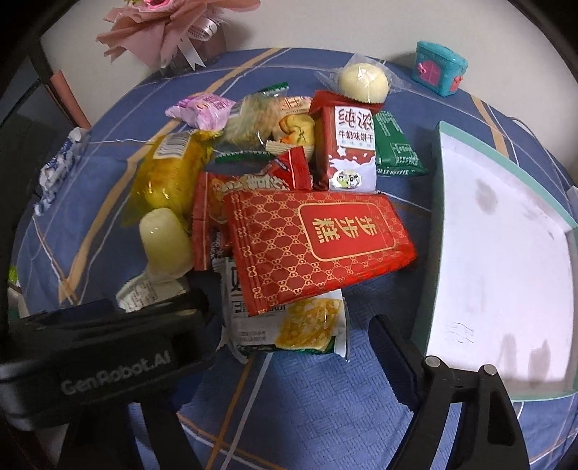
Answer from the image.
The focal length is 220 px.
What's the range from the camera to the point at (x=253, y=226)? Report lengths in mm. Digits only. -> 100
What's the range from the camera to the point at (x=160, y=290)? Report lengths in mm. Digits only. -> 126
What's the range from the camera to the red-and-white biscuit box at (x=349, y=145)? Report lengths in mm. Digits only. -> 133
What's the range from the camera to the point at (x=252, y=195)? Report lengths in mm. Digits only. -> 106
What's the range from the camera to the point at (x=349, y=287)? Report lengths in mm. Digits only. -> 136
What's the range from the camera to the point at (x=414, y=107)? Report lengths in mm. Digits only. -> 207
